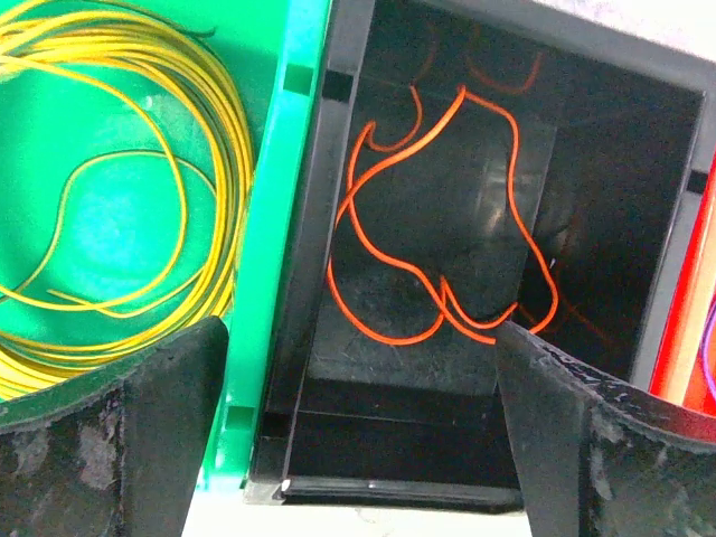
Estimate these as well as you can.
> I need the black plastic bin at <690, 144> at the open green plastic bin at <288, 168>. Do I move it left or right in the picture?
left
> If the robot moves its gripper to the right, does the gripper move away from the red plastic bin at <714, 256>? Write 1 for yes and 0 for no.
0
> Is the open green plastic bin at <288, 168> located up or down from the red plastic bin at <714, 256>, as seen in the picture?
up
